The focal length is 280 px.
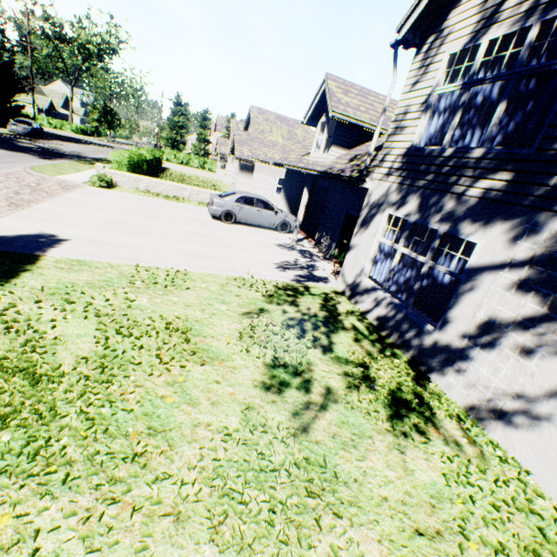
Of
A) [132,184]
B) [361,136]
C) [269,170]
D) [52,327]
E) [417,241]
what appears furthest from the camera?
[269,170]

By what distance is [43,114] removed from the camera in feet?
191

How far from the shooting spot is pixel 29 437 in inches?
115

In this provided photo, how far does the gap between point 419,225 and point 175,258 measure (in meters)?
6.72

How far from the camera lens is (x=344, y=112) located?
1038 centimetres

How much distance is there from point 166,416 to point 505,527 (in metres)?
4.15

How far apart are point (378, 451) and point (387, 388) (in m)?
1.47

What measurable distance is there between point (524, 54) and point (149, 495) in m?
8.14

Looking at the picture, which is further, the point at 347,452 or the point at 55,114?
the point at 55,114

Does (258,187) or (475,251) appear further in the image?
(258,187)

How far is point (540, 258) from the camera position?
13.6 ft

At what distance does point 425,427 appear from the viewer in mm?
4355

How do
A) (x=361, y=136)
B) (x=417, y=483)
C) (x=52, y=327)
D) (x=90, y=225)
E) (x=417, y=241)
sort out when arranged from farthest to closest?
1. (x=361, y=136)
2. (x=90, y=225)
3. (x=417, y=241)
4. (x=52, y=327)
5. (x=417, y=483)

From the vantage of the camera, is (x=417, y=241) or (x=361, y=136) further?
(x=361, y=136)

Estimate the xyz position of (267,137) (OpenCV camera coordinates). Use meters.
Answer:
(-0.95, -12.35, 24.33)

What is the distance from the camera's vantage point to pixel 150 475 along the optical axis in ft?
9.41

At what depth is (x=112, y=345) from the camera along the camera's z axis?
14.6 ft

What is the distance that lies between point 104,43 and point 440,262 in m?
69.7

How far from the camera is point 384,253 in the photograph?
778 cm

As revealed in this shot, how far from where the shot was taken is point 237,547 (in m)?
2.50

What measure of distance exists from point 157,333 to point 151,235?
19.4 feet

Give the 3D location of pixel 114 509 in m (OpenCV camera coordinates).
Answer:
(-1.50, 2.11, 2.55)

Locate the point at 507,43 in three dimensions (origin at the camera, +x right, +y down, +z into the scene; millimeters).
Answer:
(4268, -4366, 5184)
